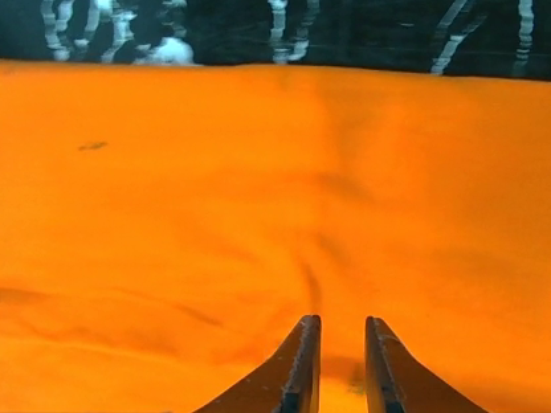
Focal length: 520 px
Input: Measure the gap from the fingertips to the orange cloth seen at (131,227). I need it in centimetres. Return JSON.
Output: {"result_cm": 10.2}
